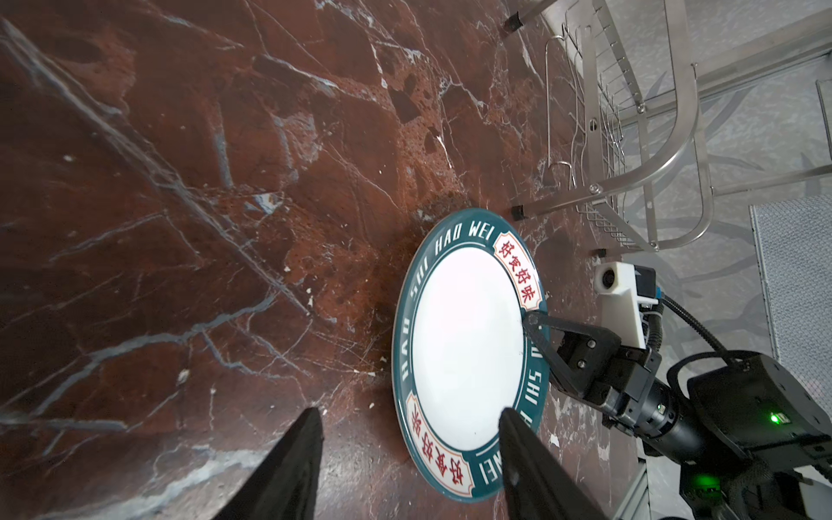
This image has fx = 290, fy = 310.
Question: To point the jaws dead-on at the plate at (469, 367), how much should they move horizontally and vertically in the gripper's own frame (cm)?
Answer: right by 5, down by 9

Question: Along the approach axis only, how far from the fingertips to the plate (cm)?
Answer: 11

